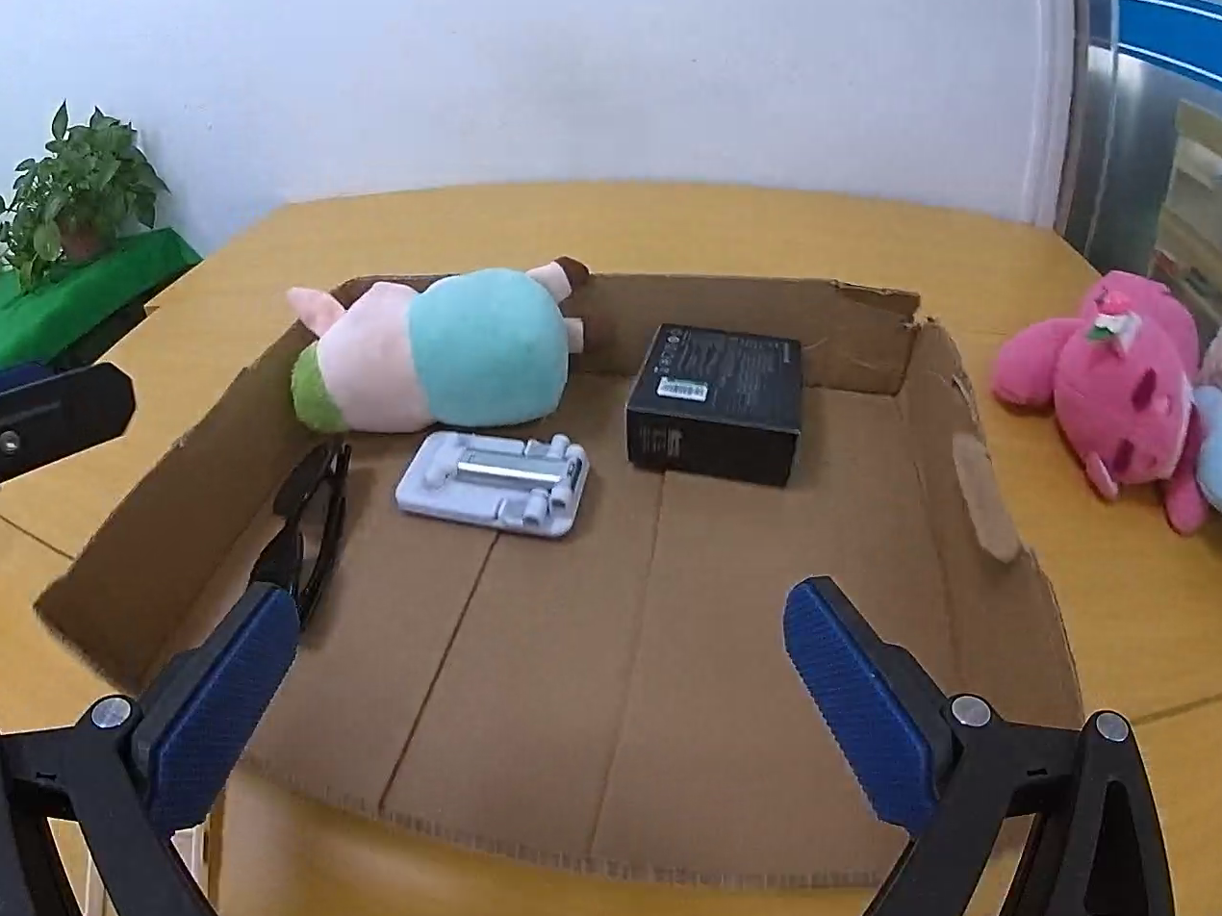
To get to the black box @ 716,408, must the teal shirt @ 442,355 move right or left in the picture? right
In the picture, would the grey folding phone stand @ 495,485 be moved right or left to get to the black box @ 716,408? right
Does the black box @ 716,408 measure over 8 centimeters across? Yes
